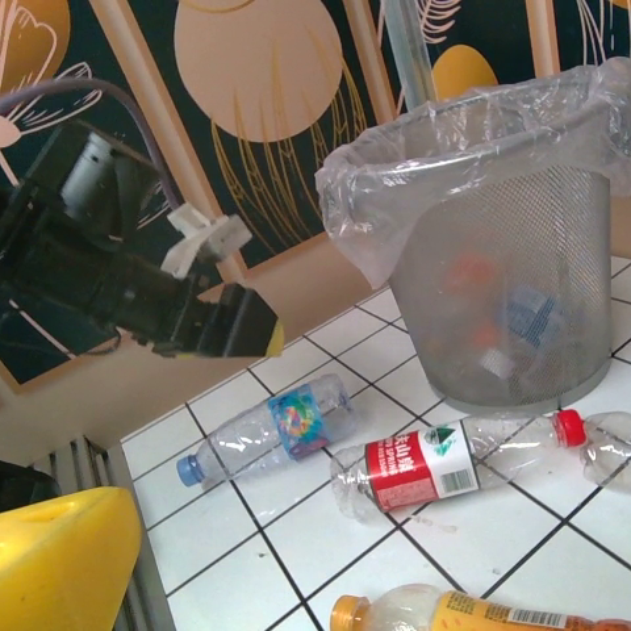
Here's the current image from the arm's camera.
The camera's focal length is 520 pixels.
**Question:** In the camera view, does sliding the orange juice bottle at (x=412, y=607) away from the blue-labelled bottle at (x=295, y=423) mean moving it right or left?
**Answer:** right

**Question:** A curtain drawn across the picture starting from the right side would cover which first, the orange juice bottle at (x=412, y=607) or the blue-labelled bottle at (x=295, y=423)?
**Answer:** the orange juice bottle

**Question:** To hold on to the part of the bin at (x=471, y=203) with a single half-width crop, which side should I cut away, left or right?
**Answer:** left

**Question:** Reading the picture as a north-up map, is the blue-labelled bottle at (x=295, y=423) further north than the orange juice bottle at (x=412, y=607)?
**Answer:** yes

